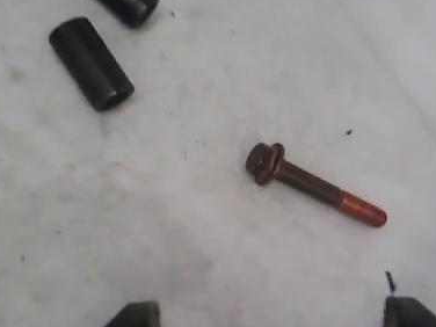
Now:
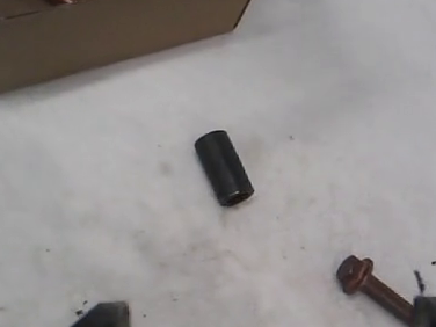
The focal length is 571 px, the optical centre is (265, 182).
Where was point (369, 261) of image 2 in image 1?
[279, 146]
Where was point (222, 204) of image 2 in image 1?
[98, 109]
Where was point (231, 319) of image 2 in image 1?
[131, 239]
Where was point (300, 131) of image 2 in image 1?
[181, 3]
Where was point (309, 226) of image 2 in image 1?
[207, 117]
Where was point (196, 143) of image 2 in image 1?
[51, 37]
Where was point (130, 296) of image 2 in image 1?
[1, 238]
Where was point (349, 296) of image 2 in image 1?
[263, 186]
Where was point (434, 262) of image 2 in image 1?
[348, 132]
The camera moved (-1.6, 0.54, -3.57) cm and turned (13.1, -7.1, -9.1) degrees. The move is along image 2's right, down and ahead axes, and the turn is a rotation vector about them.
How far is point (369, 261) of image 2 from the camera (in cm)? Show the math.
Match in image 1: (279, 146)
Lens distortion: small
Corrected for the turn = (279, 146) rotated by (-13.1, 7.1, 9.1) degrees = (346, 286)
Disparity in y = 286 - 261 = 25 px
Pixels from centre = 286 - 182 = 104 px
Depth = (focal length * move down - pixels from centre * move ahead) / disparity = (571 * 0.54 - 104 * (-3.57)) / 25 = (308.34 - (-371.28)) / 25 = 679.62 / 25 = 27.2 cm
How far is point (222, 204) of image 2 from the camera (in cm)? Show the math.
Match in image 1: (98, 109)
Lens distortion: small
Corrected for the turn = (98, 109) rotated by (-13.1, 7.1, 9.1) degrees = (176, 221)
Disparity in x = 176 - 222 = -46 px
Pixels from centre = 176 - 265 = -89 px
Depth = (focal length * move right - pixels from centre * move ahead) / disparity = (571 * (-1.6) - (-89) * (-3.57)) / (-46) = (-913.6 - 317.73) / (-46) = -1231.33 / (-46) = 26.8 cm
